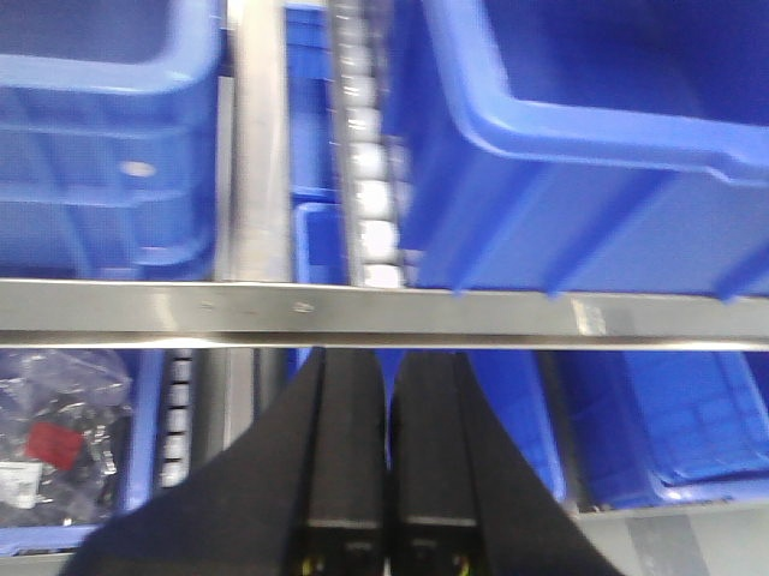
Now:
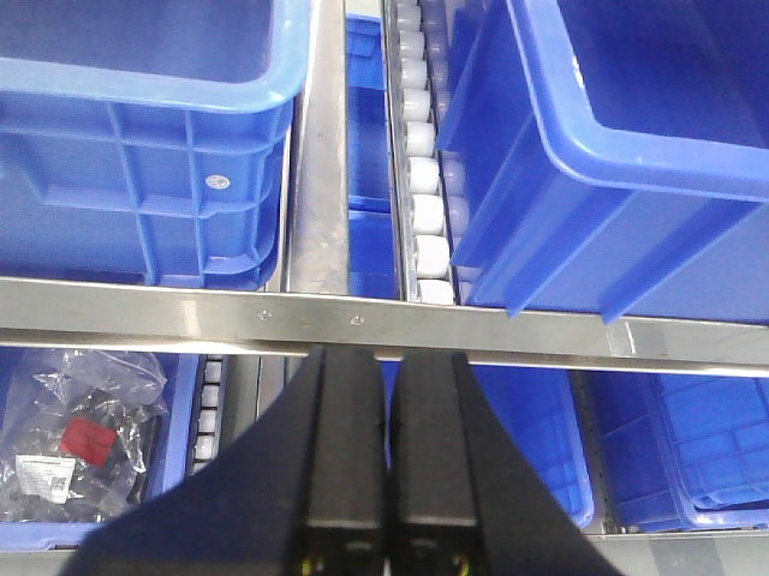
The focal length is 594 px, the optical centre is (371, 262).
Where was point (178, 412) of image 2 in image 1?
[143, 412]
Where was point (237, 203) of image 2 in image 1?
[163, 190]
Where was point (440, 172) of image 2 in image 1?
[387, 158]
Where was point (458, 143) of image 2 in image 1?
[399, 127]
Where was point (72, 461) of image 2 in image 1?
[39, 466]
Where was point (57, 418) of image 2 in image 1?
[20, 423]
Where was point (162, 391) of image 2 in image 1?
[129, 392]
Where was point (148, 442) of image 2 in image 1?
[117, 443]
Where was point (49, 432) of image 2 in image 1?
[14, 437]
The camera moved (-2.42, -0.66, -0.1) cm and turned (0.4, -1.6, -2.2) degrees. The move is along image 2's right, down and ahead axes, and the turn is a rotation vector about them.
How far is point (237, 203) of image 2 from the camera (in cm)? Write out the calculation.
Match in image 1: (163, 190)
Lens distortion: small
Without the rotation = (163, 190) rotated by (-0.4, 1.6, 2.2) degrees = (184, 187)
Shift in x = 184 - 237 = -53 px
Pixels from centre = 184 - 371 = -187 px
Depth = (focal length * move right - pixels from centre * move ahead) / shift = (594 * (-2.42) - (-187) * (-0.1)) / (-53) = (-1437.48 - 18.7) / (-53) = -1456.18 / (-53) = 27.5 cm
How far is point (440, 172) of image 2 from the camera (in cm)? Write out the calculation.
Match in image 1: (387, 158)
Lens distortion: small
Without the rotation = (387, 158) rotated by (-0.4, 1.6, 2.2) degrees = (407, 163)
Shift in x = 407 - 440 = -33 px
Pixels from centre = 407 - 371 = 36 px
Depth = (focal length * move right - pixels from centre * move ahead) / shift = (594 * (-2.42) - 36 * (-0.1)) / (-33) = (-1437.48 - (-3.6)) / (-33) = -1433.88 / (-33) = 43.5 cm
